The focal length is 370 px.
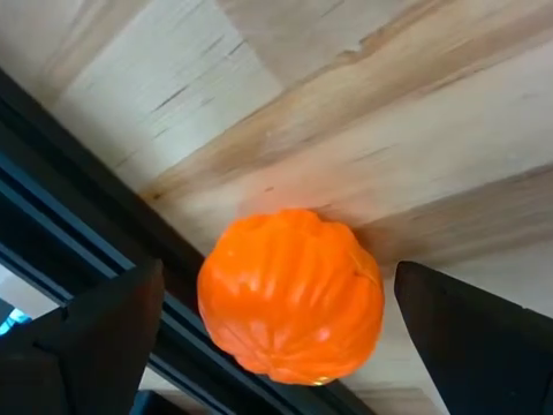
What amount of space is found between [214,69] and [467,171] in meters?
0.07

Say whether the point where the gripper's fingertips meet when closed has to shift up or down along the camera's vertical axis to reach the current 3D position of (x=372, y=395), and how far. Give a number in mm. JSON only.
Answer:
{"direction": "down", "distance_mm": 71}

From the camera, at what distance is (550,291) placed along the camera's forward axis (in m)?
0.11

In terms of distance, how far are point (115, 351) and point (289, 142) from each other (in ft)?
0.21

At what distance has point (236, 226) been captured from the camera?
10.7 centimetres

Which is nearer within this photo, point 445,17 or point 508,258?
point 445,17

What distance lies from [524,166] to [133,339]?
97mm

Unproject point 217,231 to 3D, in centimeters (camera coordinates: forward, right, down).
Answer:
(13.2, -2.1, 0.8)

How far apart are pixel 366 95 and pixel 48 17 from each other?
0.08 metres

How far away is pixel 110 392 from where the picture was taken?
0.234 ft

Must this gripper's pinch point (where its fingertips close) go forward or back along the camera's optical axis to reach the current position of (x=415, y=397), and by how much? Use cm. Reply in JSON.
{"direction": "forward", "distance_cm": 6.2}

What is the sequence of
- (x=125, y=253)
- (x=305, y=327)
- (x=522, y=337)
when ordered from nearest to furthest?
(x=522, y=337)
(x=305, y=327)
(x=125, y=253)

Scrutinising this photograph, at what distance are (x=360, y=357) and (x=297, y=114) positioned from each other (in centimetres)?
6.3

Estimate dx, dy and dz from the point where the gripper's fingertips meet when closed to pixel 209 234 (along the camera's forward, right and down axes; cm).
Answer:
(2.4, -2.6, -1.0)

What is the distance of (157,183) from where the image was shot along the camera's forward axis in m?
0.12

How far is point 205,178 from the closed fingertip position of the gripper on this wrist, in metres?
0.04

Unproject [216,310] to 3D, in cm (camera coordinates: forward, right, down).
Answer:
(9.7, -1.6, 2.7)

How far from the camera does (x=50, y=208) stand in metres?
0.11

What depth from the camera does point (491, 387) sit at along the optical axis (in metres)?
0.07

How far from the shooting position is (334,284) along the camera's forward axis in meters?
0.09

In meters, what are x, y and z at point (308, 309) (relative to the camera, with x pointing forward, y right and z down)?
(0.088, 0.007, 0.024)

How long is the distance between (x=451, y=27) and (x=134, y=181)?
0.10 meters

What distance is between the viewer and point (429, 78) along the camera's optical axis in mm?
81

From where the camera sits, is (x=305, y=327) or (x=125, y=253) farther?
(x=125, y=253)

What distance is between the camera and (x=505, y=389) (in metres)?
0.07

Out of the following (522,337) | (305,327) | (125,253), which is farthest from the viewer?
(125,253)

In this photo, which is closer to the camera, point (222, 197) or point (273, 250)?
point (273, 250)
